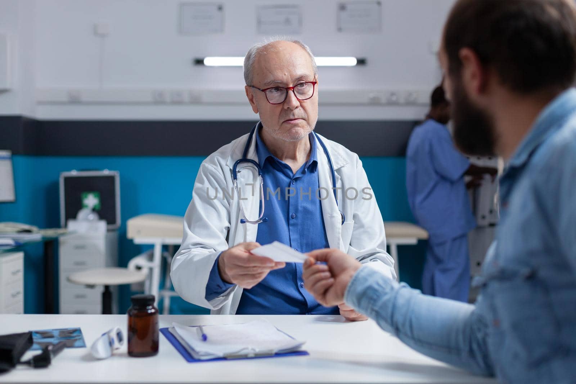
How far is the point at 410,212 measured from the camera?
14.2 feet

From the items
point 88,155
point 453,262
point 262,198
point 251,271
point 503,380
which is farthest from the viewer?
point 88,155

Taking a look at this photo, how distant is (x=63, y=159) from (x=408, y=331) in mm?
3883

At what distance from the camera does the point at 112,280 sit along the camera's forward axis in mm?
3285

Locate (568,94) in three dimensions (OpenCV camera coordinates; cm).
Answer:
(44, -15, 83)

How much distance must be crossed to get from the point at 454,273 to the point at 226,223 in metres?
2.37

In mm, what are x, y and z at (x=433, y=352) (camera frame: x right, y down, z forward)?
(279, 307, 1020)

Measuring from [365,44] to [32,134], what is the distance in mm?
2736

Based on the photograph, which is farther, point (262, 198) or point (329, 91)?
point (329, 91)

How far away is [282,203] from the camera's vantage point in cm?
175

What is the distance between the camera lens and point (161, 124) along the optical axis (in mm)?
4258

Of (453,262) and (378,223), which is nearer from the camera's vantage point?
(378,223)

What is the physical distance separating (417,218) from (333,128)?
40.4 inches

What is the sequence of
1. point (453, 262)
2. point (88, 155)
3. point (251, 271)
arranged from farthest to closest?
point (88, 155) → point (453, 262) → point (251, 271)

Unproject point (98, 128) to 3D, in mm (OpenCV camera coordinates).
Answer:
(-1516, -507, 4250)

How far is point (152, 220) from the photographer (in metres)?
3.58

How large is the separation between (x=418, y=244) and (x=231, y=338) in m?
3.39

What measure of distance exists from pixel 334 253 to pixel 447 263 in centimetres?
265

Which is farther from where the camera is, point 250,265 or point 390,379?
point 250,265

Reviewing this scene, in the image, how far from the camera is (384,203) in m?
4.30

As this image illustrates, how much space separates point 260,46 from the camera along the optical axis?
1832 millimetres

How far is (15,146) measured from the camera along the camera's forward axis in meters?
3.99

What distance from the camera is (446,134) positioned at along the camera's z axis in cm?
358
